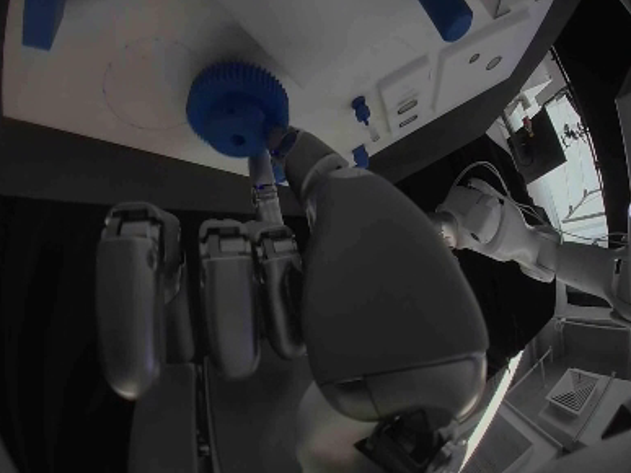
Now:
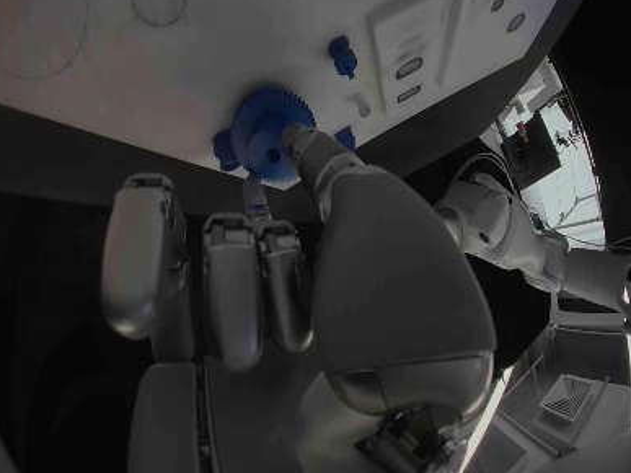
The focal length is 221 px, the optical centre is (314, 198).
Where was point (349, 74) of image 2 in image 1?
[365, 121]
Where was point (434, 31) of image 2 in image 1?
[424, 84]
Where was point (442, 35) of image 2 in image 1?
[432, 81]
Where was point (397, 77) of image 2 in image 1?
[398, 113]
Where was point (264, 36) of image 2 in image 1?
[313, 103]
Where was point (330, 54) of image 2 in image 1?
[352, 107]
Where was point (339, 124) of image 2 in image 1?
[355, 144]
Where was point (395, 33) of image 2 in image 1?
[396, 91]
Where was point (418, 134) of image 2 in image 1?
[419, 143]
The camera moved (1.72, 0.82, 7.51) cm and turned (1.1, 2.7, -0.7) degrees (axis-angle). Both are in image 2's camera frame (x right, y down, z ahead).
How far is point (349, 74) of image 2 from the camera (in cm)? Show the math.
Match in image 1: (365, 121)
Lens distortion: too large to triangulate
Estimated depth ≈ 12.6 cm
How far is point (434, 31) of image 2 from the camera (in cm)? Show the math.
Match in image 1: (424, 84)
Lens distortion: too large to triangulate
Estimated depth ≈ 12.6 cm
